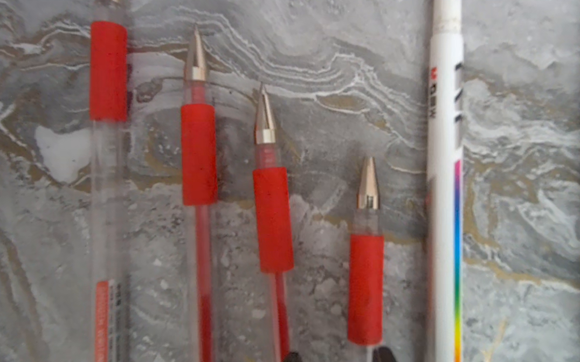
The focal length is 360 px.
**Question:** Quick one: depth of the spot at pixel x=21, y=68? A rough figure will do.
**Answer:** ~5 inches.

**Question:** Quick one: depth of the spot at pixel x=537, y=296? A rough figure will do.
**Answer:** ~4 inches.

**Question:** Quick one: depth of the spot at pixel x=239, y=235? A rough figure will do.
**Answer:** ~5 inches.

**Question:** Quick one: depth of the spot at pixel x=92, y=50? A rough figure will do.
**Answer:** ~5 inches.

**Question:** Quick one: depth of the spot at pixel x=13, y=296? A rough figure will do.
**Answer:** ~5 inches.

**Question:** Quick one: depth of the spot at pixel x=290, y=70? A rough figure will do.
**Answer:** ~5 inches.

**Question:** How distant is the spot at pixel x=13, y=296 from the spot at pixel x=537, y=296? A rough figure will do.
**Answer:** ~7 inches.

